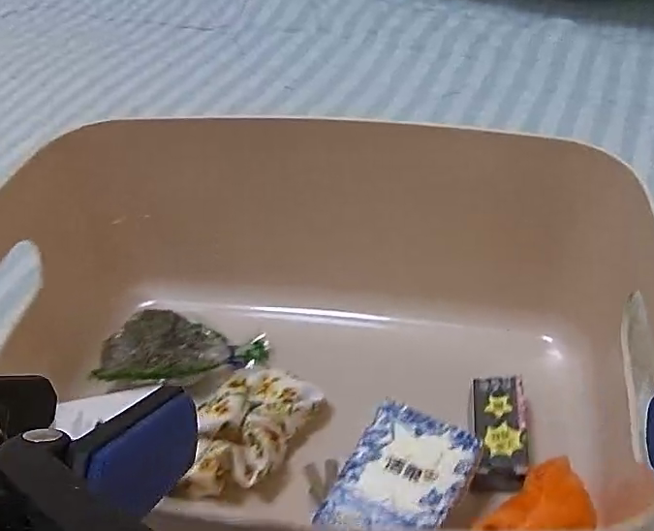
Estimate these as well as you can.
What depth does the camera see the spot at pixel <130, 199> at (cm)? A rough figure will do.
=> ~39cm
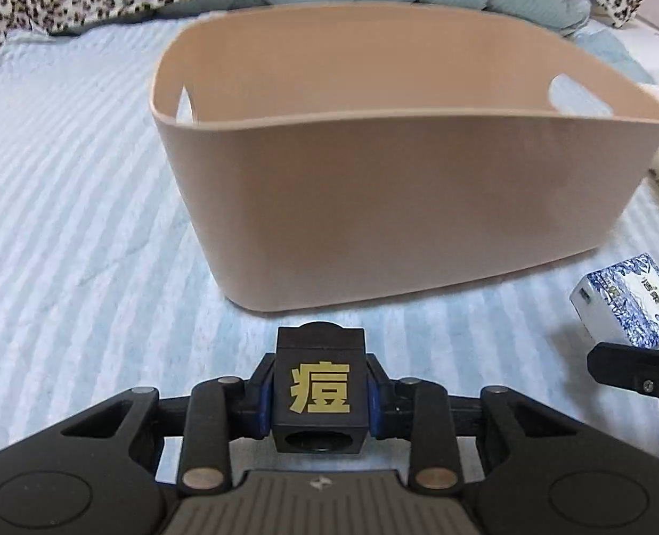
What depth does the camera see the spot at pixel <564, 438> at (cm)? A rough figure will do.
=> ~6cm
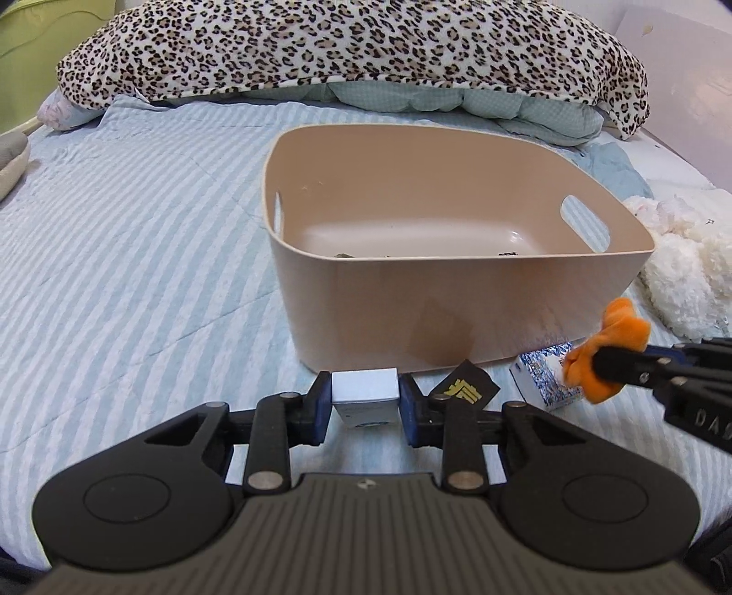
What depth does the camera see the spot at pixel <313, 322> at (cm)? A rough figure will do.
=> ~18cm
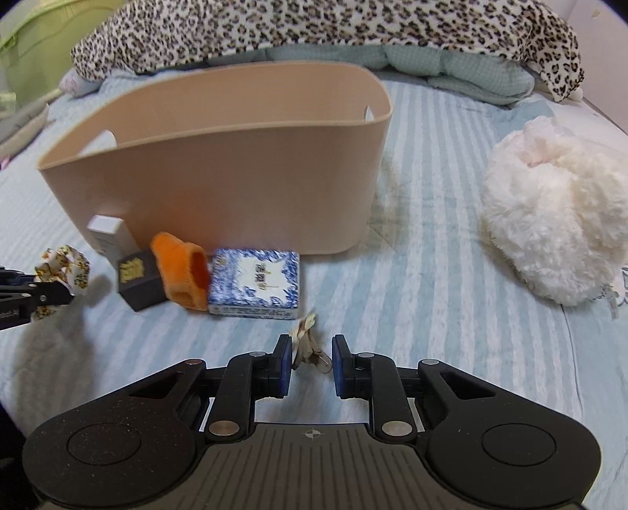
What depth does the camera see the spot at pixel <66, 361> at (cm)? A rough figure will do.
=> ~18cm
